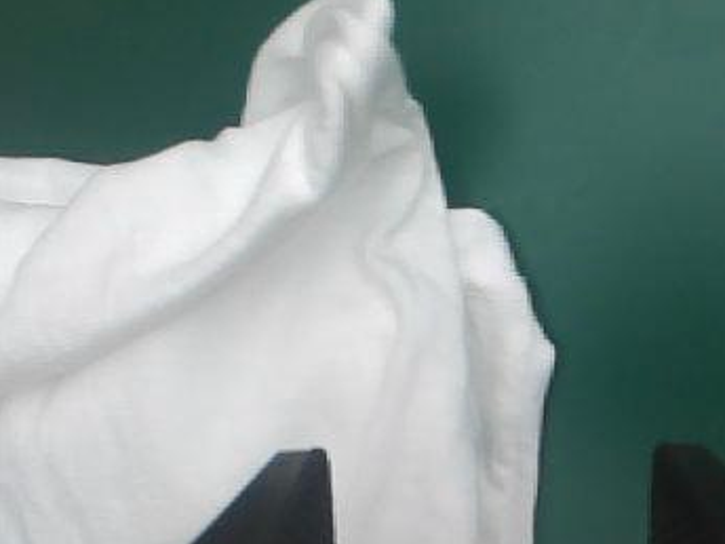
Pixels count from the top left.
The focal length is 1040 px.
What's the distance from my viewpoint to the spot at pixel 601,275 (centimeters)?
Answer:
22.9 centimeters
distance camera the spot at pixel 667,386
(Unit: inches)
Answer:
8.8 inches
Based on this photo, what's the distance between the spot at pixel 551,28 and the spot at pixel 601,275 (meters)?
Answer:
0.057 meters
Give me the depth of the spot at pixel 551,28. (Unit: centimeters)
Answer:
23.1 centimeters
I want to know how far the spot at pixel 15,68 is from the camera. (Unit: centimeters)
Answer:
27.4 centimeters
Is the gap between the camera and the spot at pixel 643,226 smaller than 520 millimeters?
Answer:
yes
